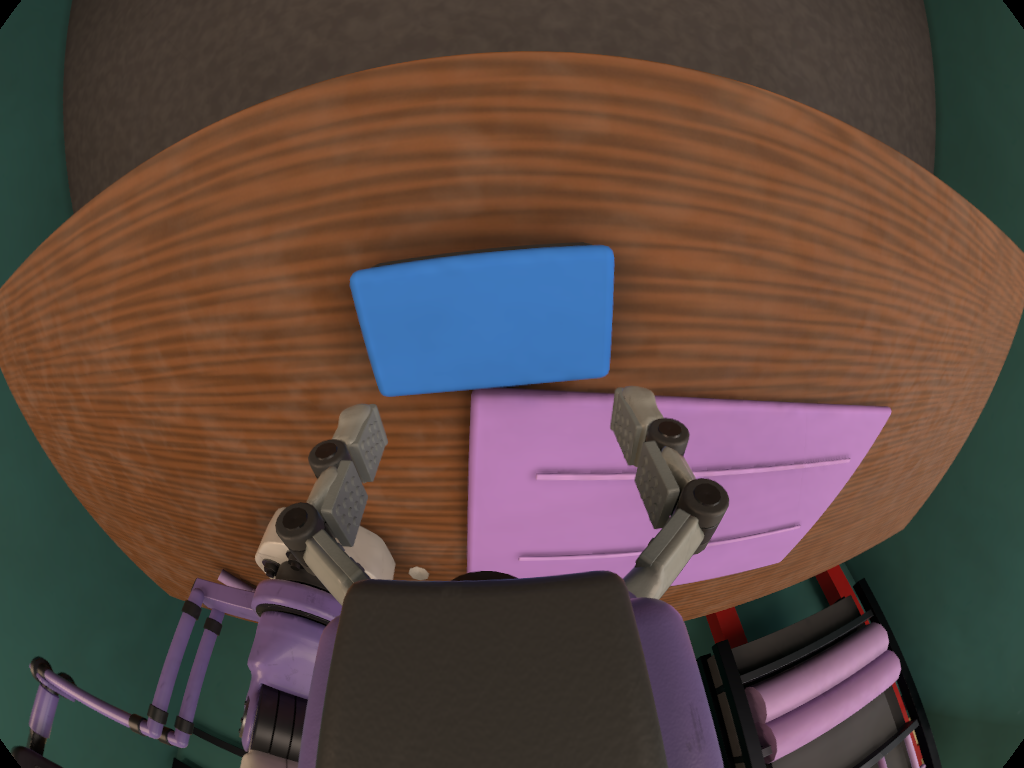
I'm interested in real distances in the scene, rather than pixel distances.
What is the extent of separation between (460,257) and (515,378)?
0.071 metres

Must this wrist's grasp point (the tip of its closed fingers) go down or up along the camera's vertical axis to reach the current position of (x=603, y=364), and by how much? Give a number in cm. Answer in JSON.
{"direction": "up", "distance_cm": 2.2}

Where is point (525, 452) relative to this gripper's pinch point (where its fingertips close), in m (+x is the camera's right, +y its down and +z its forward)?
(0.015, 0.038, 0.135)

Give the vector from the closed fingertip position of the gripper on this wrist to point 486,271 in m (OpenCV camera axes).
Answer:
(-0.007, -0.064, 0.041)

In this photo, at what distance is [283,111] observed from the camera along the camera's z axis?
0.466 ft

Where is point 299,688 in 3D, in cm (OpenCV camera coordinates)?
(-17.7, 25.4, 20.4)

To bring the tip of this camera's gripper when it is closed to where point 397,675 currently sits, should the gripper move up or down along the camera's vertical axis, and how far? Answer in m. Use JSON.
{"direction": "down", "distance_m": 0.016}

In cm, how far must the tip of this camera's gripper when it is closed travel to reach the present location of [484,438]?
12.9

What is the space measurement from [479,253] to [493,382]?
0.230 feet

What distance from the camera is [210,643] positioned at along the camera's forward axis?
0.861 feet

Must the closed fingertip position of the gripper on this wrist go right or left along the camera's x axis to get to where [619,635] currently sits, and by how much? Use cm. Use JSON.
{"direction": "right", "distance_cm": 1.6}

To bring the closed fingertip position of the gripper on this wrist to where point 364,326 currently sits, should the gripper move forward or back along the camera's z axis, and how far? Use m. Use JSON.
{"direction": "forward", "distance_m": 0.053}

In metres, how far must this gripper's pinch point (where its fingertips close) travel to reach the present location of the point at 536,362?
0.075

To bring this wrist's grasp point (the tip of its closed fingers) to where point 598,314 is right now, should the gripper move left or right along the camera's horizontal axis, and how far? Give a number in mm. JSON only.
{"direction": "right", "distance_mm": 50}

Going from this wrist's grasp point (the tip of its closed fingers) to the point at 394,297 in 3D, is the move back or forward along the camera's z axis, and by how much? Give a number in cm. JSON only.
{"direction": "forward", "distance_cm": 4.6}

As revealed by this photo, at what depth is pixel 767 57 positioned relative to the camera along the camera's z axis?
58.1 centimetres

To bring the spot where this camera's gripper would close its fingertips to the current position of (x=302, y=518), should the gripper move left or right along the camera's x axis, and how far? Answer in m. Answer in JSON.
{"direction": "left", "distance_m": 0.047}

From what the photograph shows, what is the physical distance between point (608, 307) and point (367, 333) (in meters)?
0.125

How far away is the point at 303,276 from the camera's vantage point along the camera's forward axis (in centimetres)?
19.8

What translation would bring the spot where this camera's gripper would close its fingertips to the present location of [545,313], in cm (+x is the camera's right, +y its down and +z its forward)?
(2.2, -4.6, 5.5)
